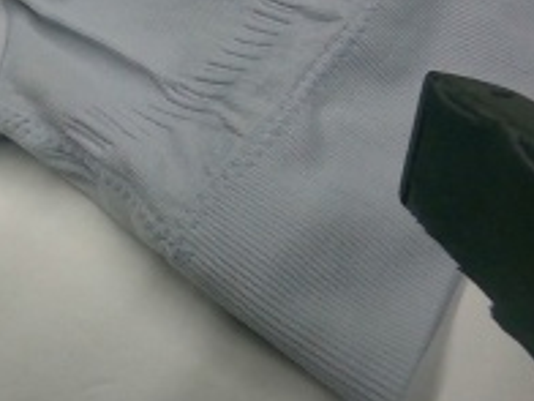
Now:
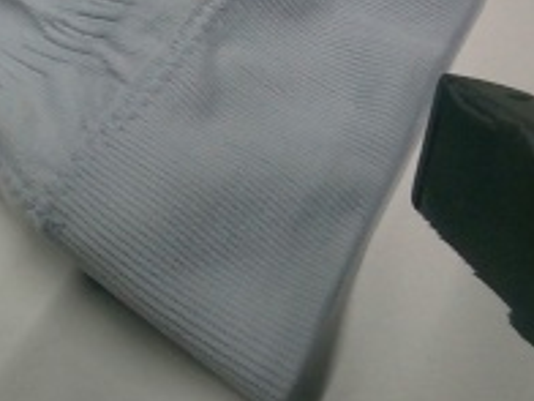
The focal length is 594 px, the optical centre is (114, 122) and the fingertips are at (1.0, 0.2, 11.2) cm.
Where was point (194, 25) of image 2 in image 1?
[299, 89]
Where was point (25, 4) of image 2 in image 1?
[150, 70]
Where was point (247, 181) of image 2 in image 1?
[351, 221]
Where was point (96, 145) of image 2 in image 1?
[219, 188]
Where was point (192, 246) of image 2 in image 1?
[305, 274]
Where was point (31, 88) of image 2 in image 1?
[159, 140]
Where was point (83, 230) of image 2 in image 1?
[209, 258]
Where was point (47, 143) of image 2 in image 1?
[176, 185]
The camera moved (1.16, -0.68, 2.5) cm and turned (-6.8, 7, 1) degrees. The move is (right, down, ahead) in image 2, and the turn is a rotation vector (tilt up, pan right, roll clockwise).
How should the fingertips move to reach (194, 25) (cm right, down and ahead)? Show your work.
Same point in image 1: (299, 89)
Lens distortion: small
Without the rotation = (299, 89) rotated by (6.8, -7, -1) degrees = (223, 17)
Shift in x = 223 − 194 = 29 px
Pixels from centre = 223 − 114 = 109 px
Depth = (focal length × move right − pixels from centre × move ahead) / shift = (594 × 1.16 − 109 × 2.5) / 29 = (689.04 − 272.5) / 29 = 416.54 / 29 = 14.4 cm
Right of the camera = (x − centre x) × depth / focal length = (194 − 114) × 14.4 / 594 = 1.9 cm
Down from the camera = (y − centre y) × depth / focal length = (25 − 122) × 14.4 / 594 = -2.4 cm
Offset = (right, down, depth) − fingertips = (1.9, -2.4, 14.4) − (1.0, 0.2, 11.2) = (0.9, -2.6, 3.2) cm
Between the fingers? no
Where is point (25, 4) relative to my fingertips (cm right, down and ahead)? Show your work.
Same point in image 1: (150, 70)
Lens distortion: small
Without the rotation = (150, 70) rotated by (6.8, -7, -1) degrees = (76, -2)
Shift in x = 76 − 25 = 51 px
Pixels from centre = 76 − 114 = -38 px
Depth = (focal length × move right − pixels from centre × move ahead) / shift = (594 × 1.16 − (-38) × 2.5) / 51 = (689.04 − (-95)) / 51 = 784.04 / 51 = 15.4 cm
Right of the camera = (x − centre x) × depth / focal length = (25 − 114) × 15.4 / 594 = -2.3 cm
Down from the camera = (y − centre y) × depth / focal length = (4 − 122) × 15.4 / 594 = -3.1 cm
Offset = (right, down, depth) − fingertips = (-2.3, -3.1, 15.4) − (1.0, 0.2, 11.2) = (-3.3, -3.3, 4.2) cm
Between the fingers? no
